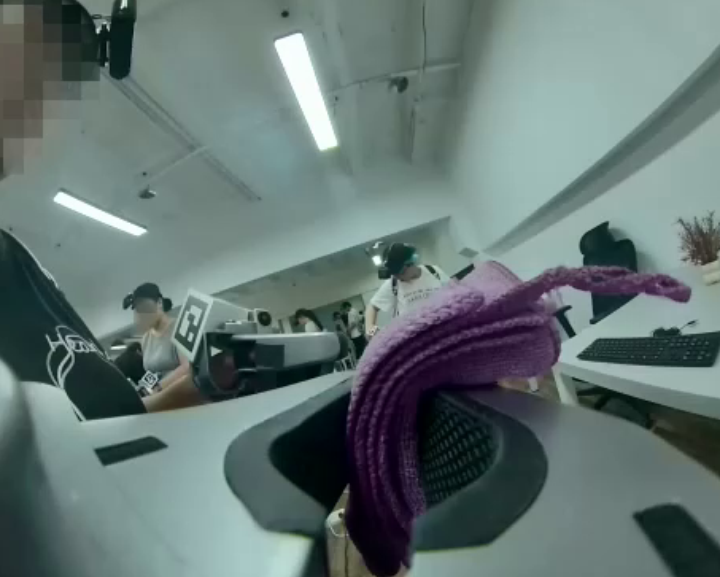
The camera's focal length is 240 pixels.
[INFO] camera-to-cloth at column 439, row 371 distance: 0.08 meters
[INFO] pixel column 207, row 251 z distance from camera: 3.51 meters
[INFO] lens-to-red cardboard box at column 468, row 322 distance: no red cardboard box in view
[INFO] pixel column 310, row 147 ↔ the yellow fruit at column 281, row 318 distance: not in view
